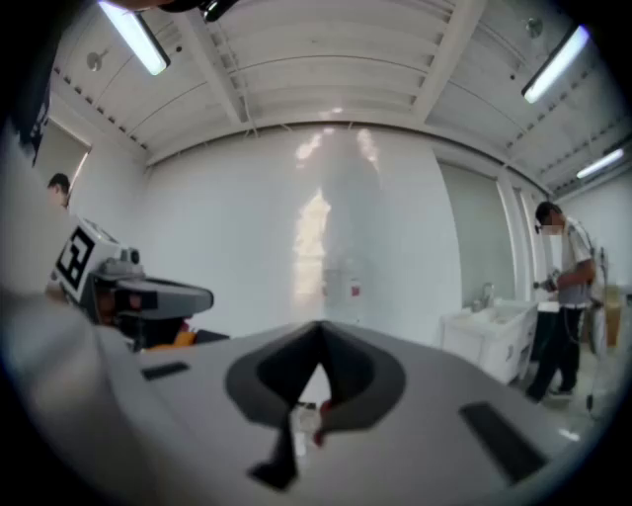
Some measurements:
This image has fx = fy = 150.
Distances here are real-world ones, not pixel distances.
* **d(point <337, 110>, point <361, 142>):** 16.6 inches
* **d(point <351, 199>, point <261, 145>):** 45.0 inches
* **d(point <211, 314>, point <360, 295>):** 49.5 inches
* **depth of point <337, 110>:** 46.0 inches
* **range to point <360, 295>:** 41.5 inches
